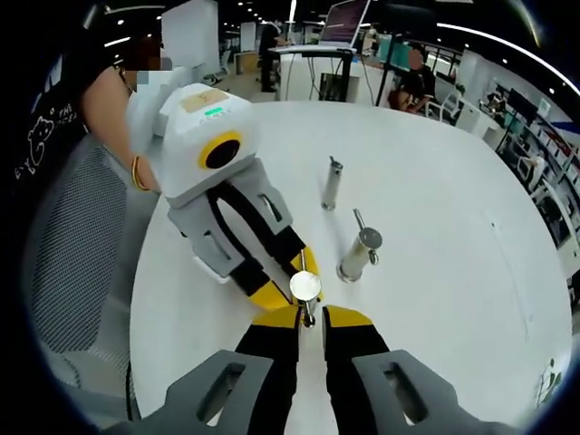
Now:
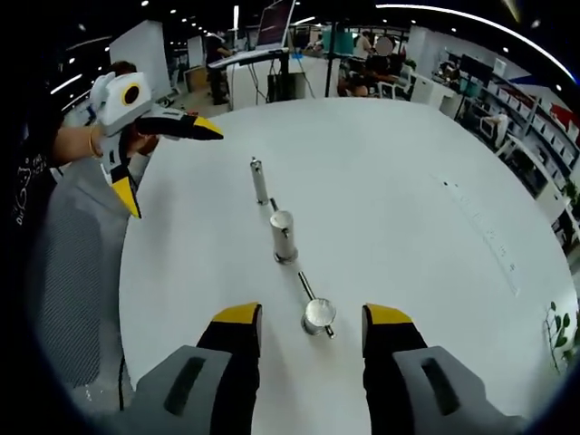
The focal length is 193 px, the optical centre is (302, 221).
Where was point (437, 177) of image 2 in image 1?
[485, 215]
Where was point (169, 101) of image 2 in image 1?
[217, 79]
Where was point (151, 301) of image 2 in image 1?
[177, 291]
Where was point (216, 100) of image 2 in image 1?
[264, 87]
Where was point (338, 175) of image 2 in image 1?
[403, 194]
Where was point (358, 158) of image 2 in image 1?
[420, 180]
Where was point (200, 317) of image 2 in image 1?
[238, 323]
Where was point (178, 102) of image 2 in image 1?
[225, 82]
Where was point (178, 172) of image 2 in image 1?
hidden
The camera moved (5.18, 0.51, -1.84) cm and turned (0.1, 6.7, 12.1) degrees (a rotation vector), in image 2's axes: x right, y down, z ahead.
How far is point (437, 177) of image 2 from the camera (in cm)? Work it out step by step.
Same point in image 1: (485, 215)
Lens distortion: too large to triangulate
Estimated depth ≈ 30.8 cm
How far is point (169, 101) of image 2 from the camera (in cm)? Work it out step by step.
Same point in image 1: (217, 79)
Lens distortion: too large to triangulate
Estimated depth ≈ 261.5 cm
